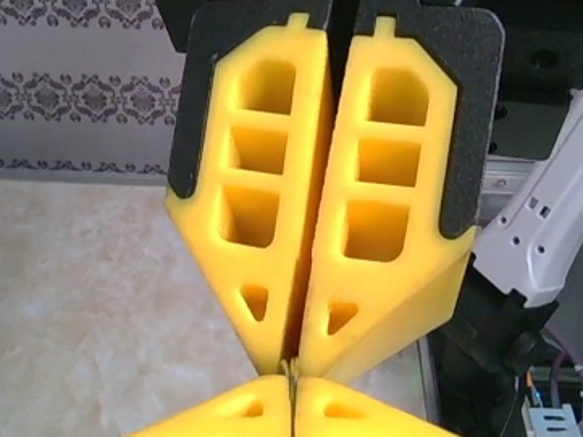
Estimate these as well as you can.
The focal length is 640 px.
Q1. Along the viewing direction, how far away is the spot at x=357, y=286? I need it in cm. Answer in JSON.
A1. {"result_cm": 10.6}

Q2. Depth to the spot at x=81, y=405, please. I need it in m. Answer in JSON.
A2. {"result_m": 0.563}

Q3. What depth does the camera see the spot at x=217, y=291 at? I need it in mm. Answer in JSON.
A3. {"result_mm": 111}

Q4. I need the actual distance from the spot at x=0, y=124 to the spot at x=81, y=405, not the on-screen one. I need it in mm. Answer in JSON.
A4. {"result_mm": 421}

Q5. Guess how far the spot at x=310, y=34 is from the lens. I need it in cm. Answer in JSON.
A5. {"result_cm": 11.5}

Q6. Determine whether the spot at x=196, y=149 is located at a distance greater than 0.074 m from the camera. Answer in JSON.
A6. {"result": true}

